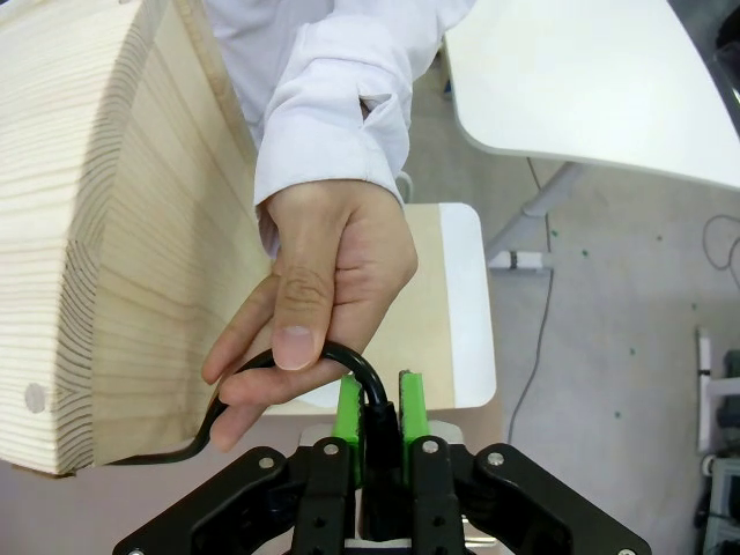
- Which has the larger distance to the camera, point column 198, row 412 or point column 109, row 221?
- point column 198, row 412
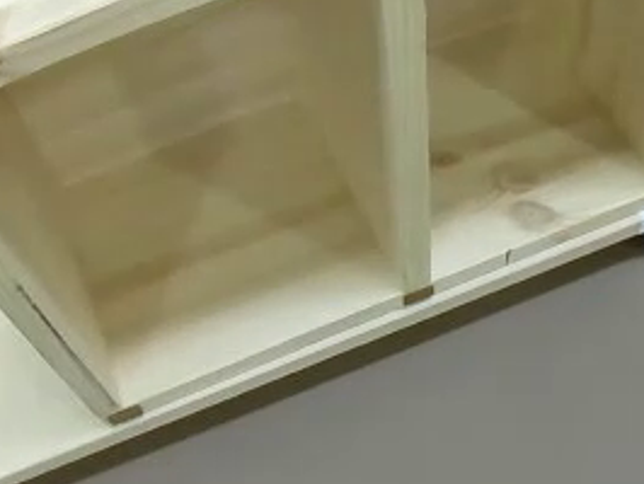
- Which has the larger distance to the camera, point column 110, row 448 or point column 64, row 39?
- point column 110, row 448
